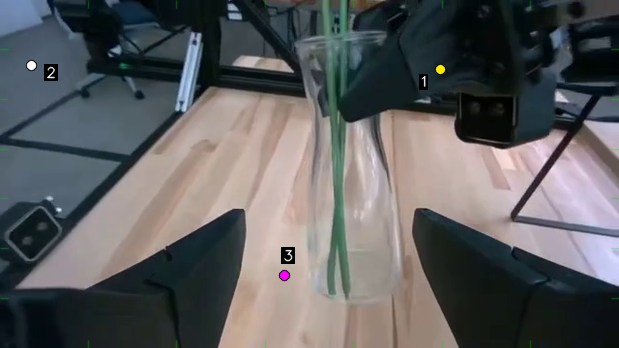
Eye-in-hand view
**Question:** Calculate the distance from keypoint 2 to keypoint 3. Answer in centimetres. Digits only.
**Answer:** 335.3

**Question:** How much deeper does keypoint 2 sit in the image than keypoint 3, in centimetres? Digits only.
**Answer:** 225.6

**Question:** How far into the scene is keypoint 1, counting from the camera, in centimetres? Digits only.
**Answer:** 14.2

